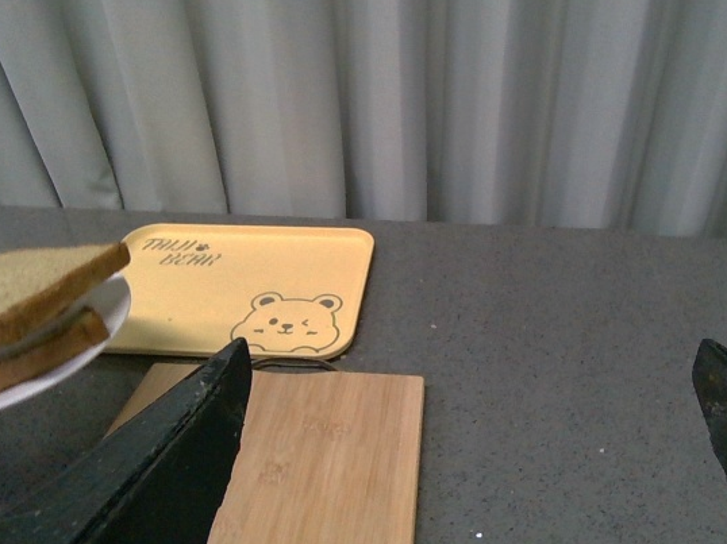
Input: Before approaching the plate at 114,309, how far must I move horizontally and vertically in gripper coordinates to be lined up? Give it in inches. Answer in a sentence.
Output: Aligning the claw with the plate at 114,309 in the gripper's frame takes 8.5 inches left and 6.3 inches down.
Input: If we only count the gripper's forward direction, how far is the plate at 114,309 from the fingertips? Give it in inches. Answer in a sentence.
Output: The fingertips would come level with the plate at 114,309 after a forward move of 8.5 inches.
